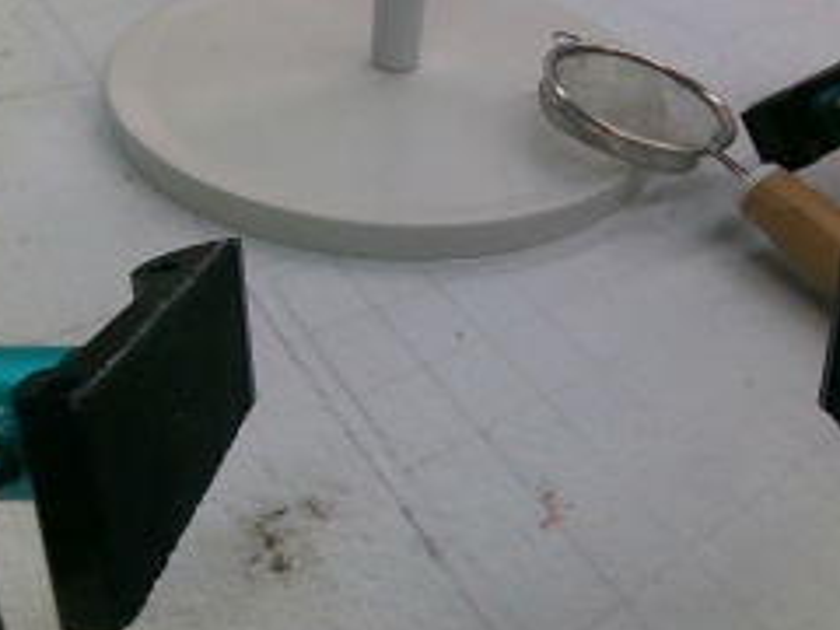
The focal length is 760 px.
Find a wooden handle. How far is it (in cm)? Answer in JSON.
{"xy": [796, 215], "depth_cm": 22.2}
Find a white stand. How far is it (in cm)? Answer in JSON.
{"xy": [344, 155], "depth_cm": 24.3}
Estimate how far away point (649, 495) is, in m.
0.169
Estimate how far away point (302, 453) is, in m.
0.168
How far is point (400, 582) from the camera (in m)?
0.148
